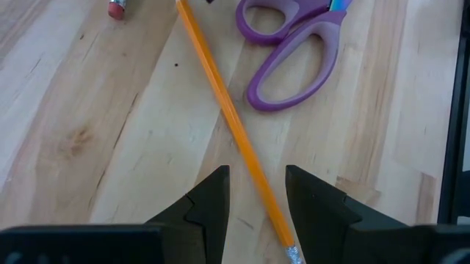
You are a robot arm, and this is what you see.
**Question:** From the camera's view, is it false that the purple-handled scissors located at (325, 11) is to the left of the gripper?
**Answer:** yes

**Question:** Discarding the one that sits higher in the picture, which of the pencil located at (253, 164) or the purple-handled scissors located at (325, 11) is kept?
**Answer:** the pencil

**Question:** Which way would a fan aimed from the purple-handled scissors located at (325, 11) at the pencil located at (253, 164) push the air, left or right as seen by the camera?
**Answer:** left

